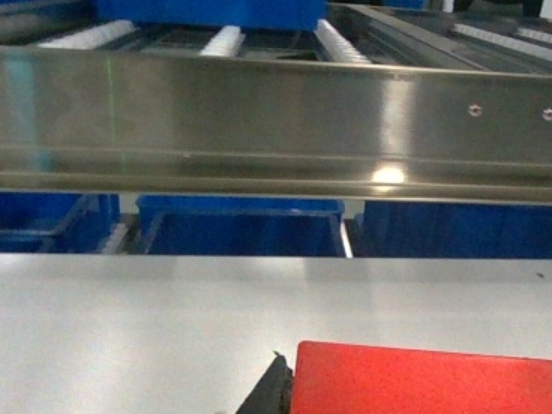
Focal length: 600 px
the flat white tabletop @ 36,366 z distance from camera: 41.3 cm
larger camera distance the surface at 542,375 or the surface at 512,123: the surface at 512,123
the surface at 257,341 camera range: 43.5 cm
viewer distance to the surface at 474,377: 7.4 cm
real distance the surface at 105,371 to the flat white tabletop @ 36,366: 4.5 cm
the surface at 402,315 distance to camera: 46.3 cm
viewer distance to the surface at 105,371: 41.0 cm
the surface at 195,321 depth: 45.3 cm
